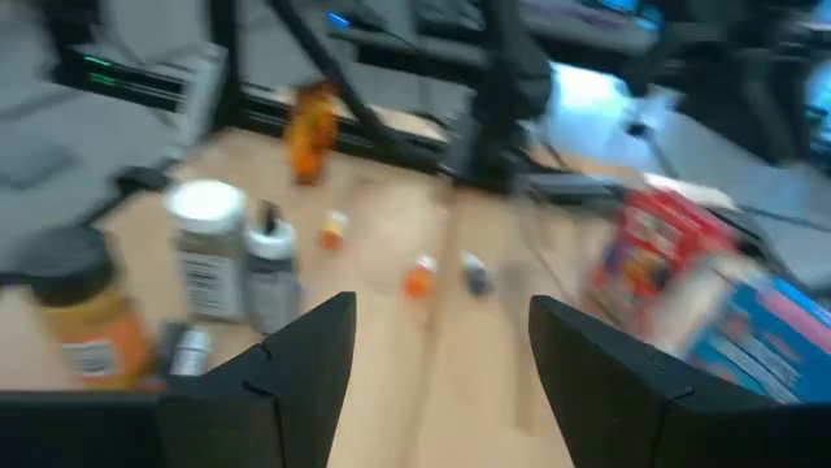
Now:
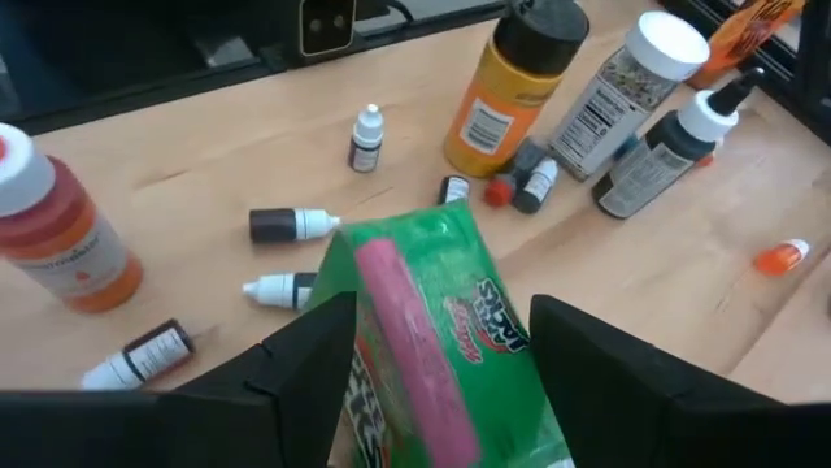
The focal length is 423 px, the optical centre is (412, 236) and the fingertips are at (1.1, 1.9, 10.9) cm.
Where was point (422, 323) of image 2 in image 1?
out of view
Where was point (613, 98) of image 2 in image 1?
[197, 260]
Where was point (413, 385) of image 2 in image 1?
out of view
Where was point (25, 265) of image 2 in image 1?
out of view
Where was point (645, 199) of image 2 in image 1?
[287, 311]
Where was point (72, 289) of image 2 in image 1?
out of view
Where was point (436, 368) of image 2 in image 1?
out of view
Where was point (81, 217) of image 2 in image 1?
out of view
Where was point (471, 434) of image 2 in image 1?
out of view
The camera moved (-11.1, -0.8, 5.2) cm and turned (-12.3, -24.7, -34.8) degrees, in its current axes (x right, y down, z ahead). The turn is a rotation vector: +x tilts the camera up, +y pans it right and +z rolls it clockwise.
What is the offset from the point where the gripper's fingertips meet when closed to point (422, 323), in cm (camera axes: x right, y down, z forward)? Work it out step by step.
Match in image 1: out of view, so can't triangulate
Depth ≈ 9.9 cm
Right of the camera = (x − centre x) × depth ÷ focal length = (422 − 412) × 9.9 ÷ 423 = 0.2 cm
Down from the camera = (y − centre y) × depth ÷ focal length = (323 − 236) × 9.9 ÷ 423 = 2.0 cm
Offset = (right, down, depth) − fingertips = (0.2, 2.0, 9.9) − (1.1, 1.9, 10.9) = (-0.9, 0.1, -1.0) cm
Between the fingers? yes
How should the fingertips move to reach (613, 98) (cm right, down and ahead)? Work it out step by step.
Match in image 1: (197, 260)
Lens distortion: small
Without the rotation = (197, 260) rotated by (12.3, 24.7, 34.8) degrees = (431, 108)
Disparity in x = 431 − 613 = -182 px
Pixels from centre = 431 − 412 = 19 px
Depth = (focal length × move right − pixels from centre × move ahead) ÷ disparity = (423 × (-11.1) − 19 × 5.2) ÷ (-182) = (-4695.3 − 98.8) ÷ (-182) = -4794.1 ÷ (-182) = 26.3 cm
Right of the camera ≈ 12.7 cm
Down from the camera ≈ -8.7 cm
Offset = (right, down, depth) − fingertips = (12.7, -8.7, 26.3) − (1.1, 1.9, 10.9) = (11.6, -10.6, 15.4) cm
Between the fingers? no
